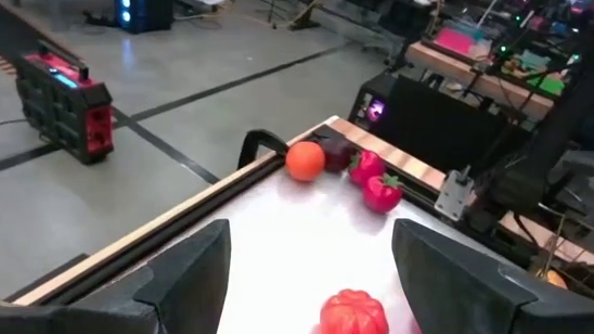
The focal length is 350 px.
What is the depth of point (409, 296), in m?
0.10
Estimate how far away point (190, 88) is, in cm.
263.8
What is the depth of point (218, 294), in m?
0.09
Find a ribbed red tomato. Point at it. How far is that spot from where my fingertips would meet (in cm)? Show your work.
Where the fingertips would meet: pixel (312, 237), depth ≈ 11.0 cm
Ribbed red tomato: pixel (354, 330), depth ≈ 38.3 cm
Forward = object depth - fingertip depth = 38.3 - 11.0 = 27.3 cm
Right of the fingertips ≈ 7.2 cm
Down from the fingertips ≈ 15.0 cm
Straight-line distance = sqrt(forward^2 + right^2 + down^2) = sqrt(27.3^2 + 7.2^2 + 15.0^2) = 32.0 cm
